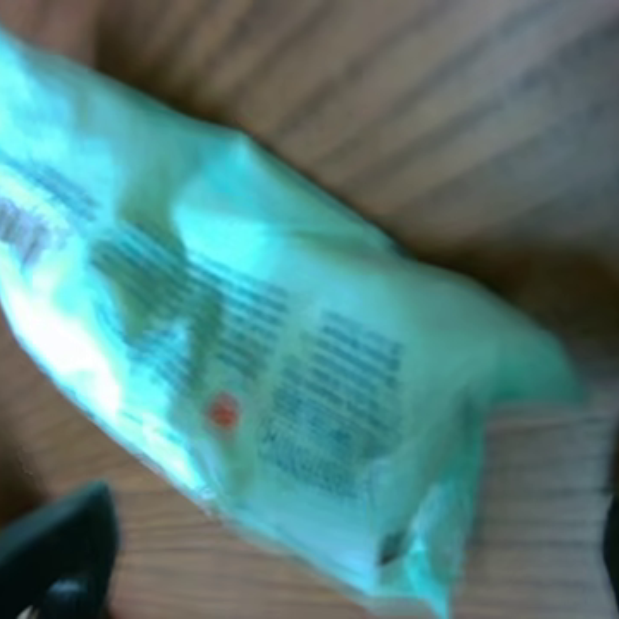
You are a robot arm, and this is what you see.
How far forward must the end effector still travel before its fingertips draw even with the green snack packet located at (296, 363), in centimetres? About 1.1 centimetres.
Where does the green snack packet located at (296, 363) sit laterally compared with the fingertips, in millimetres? Roughly 10 millimetres to the left for the green snack packet located at (296, 363).
